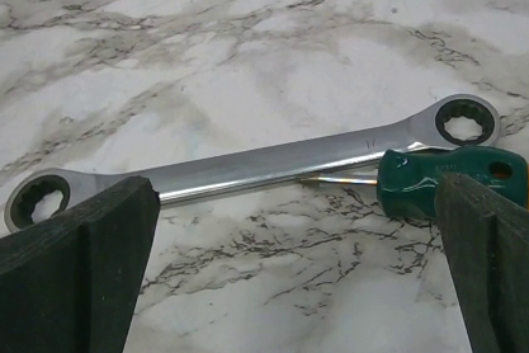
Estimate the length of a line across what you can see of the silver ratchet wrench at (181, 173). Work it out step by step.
Actual size ≈ 23.3 cm
Endpoints: (6, 205), (499, 116)
Size in the image = sqrt((499 - 6)^2 + (205 - 116)^2) = 501 px
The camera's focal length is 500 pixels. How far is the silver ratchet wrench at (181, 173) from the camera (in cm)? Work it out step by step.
Depth = focal length * actual size / size in the image = 500 * 23.3 / 501 = 23.3 cm
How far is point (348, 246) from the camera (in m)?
0.212
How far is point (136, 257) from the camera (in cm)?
13.3
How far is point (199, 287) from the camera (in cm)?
21.0
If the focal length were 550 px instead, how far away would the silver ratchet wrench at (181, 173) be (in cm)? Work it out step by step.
Depth = focal length * actual size / size in the image = 550 * 23.3 / 501 = 25.6 cm
